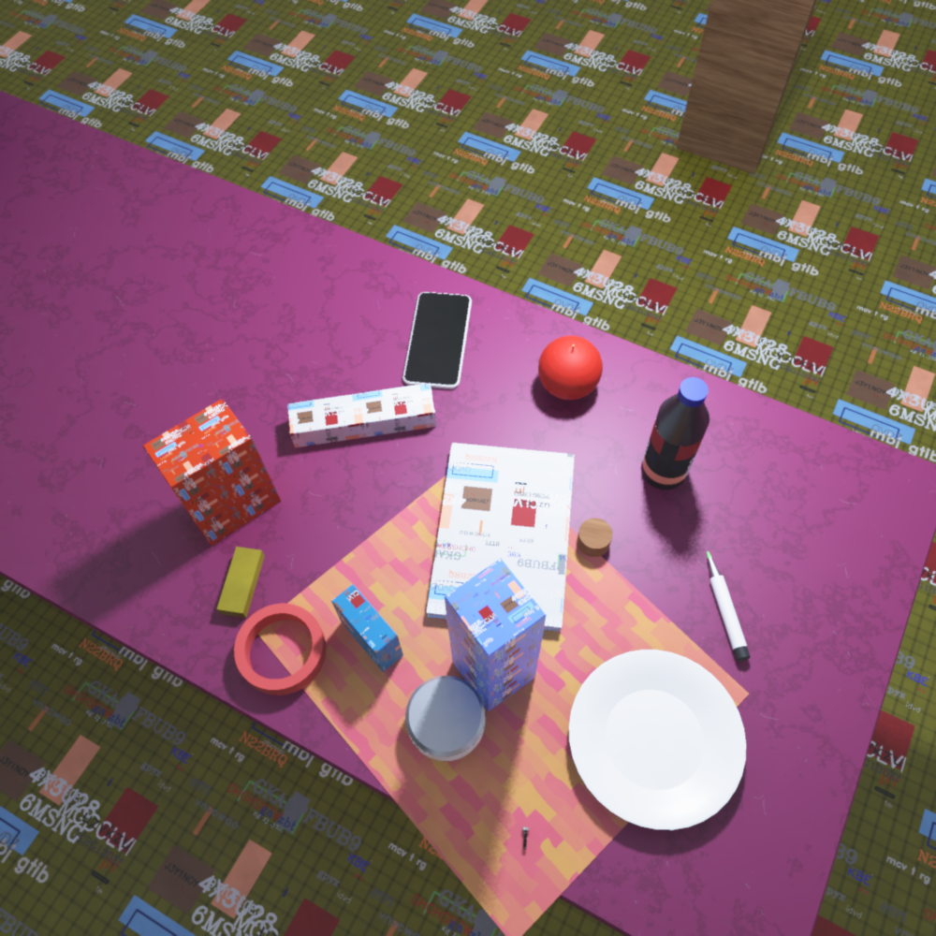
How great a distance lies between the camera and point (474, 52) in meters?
2.541

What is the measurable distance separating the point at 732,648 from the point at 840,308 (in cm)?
136.7

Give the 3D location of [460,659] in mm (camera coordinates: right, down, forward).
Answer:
(-8, 204, 923)

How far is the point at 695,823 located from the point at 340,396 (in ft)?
2.118

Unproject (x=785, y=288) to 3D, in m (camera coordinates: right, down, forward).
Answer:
(0.768, -0.433, 2.098)

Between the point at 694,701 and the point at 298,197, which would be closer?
the point at 694,701

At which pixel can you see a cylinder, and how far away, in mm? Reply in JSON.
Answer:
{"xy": [594, 537], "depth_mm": 1025}

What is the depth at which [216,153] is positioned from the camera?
2360 mm

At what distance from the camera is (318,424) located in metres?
1.096

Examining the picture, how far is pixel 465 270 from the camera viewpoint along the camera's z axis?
214.6 centimetres

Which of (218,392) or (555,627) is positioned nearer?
(555,627)

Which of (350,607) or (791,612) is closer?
(350,607)

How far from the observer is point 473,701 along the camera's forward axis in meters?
0.926

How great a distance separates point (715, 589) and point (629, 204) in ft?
4.882

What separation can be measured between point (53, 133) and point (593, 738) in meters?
1.261

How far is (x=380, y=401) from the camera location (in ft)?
3.646

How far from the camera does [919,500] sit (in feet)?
3.506

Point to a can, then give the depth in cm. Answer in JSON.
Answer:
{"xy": [446, 718], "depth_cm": 91.9}

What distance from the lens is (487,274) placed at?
213.8 cm
